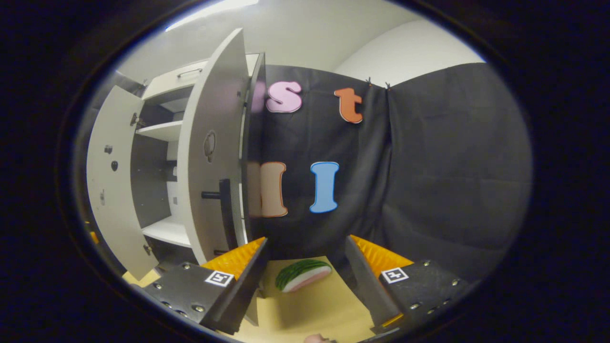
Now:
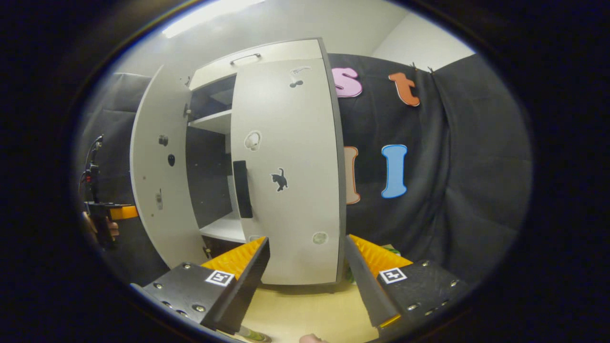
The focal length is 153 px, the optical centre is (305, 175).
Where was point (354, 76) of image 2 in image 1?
[297, 90]
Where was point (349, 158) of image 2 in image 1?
[275, 173]
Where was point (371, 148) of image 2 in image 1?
[301, 164]
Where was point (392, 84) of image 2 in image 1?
[336, 99]
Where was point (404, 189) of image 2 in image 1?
[335, 205]
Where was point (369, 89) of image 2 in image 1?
[309, 105]
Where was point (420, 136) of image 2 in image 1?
[356, 153]
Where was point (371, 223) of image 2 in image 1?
[300, 236]
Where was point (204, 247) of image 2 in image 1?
[146, 246]
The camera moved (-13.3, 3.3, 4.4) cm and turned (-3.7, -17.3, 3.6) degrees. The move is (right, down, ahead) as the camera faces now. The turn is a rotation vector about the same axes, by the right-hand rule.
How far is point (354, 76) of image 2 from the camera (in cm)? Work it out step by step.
Same point in image 1: (297, 90)
Lens distortion: too large to triangulate
Estimated depth ≈ 65.9 cm
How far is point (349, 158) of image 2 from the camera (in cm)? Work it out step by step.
Same point in image 1: (275, 173)
Lens distortion: small
Without the rotation = (275, 173) rotated by (3.7, 17.3, -3.6) degrees = (321, 164)
Shift in x = 321 - 349 = -28 px
Pixels from centre = 321 - 305 = 16 px
Depth = (focal length · move right - pixels from centre · move ahead) / shift = (153 · (-13.3) - 16 · 4.4) / (-28) = (-2034.9 - 70.4) / (-28) = -2105.3 / (-28) = 75.2 cm
